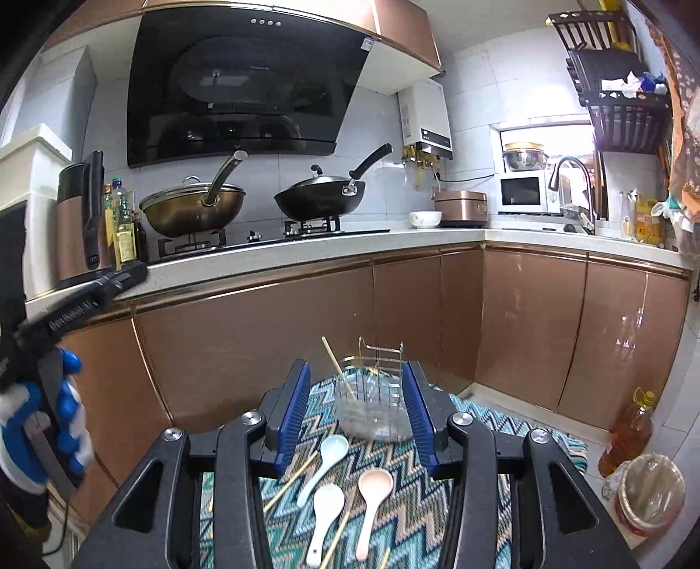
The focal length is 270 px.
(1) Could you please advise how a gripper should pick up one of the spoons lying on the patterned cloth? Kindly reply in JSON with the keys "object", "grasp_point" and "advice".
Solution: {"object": "spoon", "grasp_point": "handle", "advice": "Please close the jaws gently across the handle, lift slowly, and keep the spoon from knocking against the others."}
(2) Judging from the image, how far is the point at (397, 127) from the zigzag-patterned cloth at pixel (442, 490)? I need it in mm. Just the number.
Solution: 1687
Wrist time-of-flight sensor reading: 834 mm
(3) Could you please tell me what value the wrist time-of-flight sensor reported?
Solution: It reported 834 mm.
(4) Work out how far the point at (397, 127) is from the camera's viewpoint. I need it in mm. Just the number.
Solution: 1370
(5) Which object, the zigzag-patterned cloth at pixel (442, 490) or the point at (189, 287), has more distance to the camera?
Solution: point at (189, 287)
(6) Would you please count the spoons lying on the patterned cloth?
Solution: There are three spoons on the cloth.
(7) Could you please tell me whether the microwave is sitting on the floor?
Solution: No, the microwave is up on the counter.
(8) Estimate, in the real 3D scene, the distance from the point at (246, 293) to the point at (412, 503). I need it in mm. Just the number.
Solution: 475
